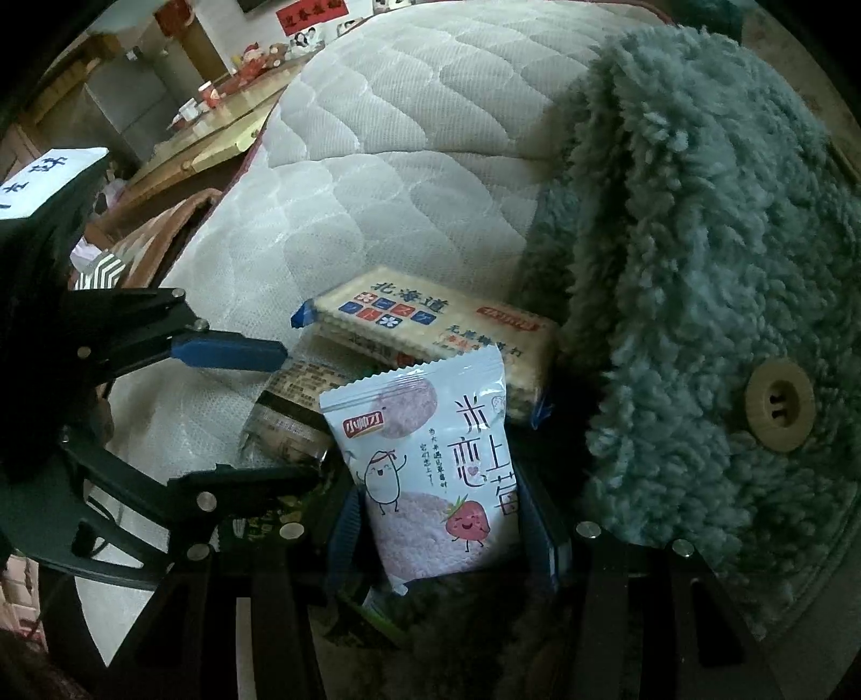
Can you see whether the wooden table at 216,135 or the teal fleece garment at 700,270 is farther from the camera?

wooden table

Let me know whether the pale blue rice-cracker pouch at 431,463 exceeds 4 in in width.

No.

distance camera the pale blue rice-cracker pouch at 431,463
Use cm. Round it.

10

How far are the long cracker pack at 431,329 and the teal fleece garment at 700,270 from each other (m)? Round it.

0.10

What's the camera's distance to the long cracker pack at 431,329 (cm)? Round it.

13

